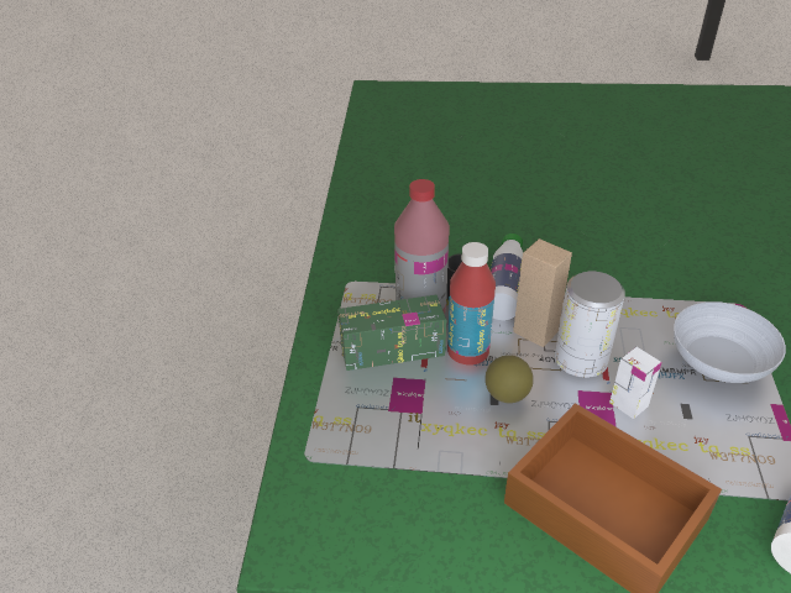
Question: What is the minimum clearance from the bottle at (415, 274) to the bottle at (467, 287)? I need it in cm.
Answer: 3.9

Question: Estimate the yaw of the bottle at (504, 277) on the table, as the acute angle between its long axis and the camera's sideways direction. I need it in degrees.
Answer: 77

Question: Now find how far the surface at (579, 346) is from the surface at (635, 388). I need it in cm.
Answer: 8.2

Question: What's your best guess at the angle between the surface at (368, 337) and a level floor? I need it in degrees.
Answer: 89

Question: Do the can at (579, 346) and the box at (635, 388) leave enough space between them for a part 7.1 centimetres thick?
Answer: no

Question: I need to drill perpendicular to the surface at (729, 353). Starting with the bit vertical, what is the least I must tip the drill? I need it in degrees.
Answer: 0

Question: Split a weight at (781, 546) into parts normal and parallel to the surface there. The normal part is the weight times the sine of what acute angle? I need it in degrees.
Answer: 0

